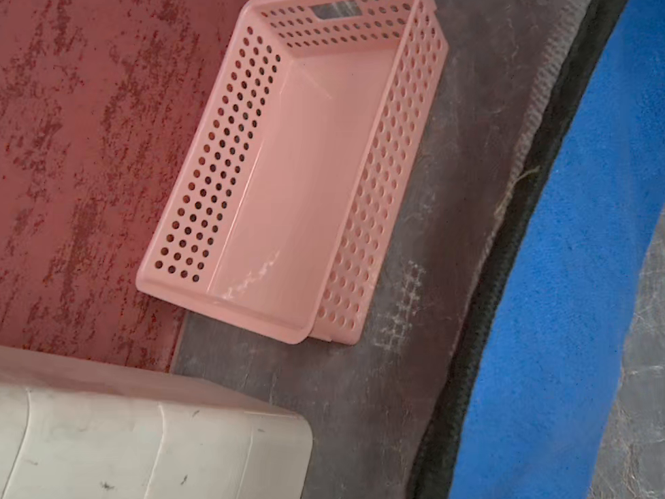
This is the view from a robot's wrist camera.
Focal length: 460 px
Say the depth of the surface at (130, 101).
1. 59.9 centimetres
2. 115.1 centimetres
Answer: 1.
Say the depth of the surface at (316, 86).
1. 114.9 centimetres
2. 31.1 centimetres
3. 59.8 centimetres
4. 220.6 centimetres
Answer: 3.
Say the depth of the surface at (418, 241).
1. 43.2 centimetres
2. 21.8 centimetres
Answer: 1.
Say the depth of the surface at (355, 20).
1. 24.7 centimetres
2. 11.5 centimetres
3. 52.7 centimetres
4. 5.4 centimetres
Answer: 3.
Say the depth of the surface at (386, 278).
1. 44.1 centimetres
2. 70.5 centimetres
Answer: 1.
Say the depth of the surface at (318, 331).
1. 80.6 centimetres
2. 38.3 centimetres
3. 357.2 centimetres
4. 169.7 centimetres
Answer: 2.
